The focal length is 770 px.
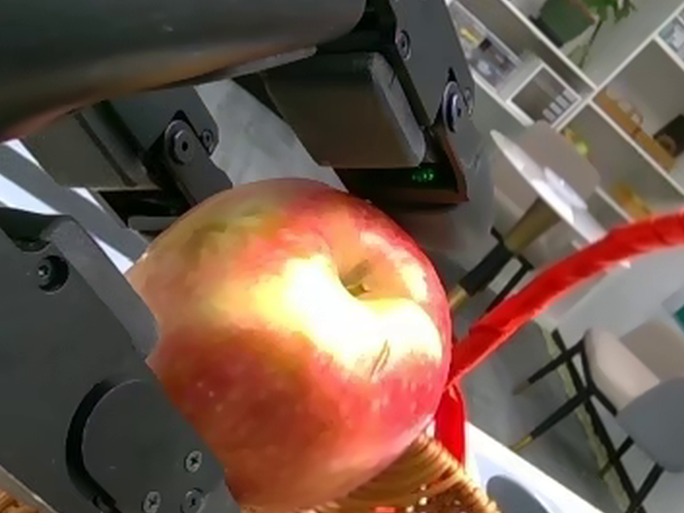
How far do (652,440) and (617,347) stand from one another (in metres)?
0.394

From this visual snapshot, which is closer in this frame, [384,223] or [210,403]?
[210,403]

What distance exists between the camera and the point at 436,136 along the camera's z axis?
0.146 metres

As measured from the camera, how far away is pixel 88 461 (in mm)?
95

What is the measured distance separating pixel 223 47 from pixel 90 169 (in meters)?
0.092

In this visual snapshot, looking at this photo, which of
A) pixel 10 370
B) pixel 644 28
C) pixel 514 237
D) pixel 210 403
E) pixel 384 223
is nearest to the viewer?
pixel 10 370

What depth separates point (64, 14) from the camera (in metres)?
0.065

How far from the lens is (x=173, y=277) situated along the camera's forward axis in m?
0.136

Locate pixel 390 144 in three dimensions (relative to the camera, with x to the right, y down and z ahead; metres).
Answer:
(0.009, -0.021, 0.142)

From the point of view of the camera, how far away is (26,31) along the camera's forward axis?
0.063 m

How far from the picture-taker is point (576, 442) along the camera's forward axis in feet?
9.889

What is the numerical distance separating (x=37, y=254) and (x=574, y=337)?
3972 millimetres

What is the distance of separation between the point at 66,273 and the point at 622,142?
12.778 feet

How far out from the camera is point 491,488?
502 millimetres

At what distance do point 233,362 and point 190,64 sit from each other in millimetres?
59

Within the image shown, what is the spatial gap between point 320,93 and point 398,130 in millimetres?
16

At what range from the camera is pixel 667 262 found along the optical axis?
3639 millimetres

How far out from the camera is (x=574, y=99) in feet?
11.511

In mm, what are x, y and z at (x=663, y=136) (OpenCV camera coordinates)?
(1627, -609, 3824)

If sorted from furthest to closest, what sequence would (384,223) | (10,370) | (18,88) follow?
(384,223), (10,370), (18,88)

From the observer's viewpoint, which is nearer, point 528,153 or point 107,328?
point 107,328

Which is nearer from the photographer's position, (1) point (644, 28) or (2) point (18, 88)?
(2) point (18, 88)

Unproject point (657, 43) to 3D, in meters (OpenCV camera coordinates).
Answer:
(1.487, -1.005, 3.539)
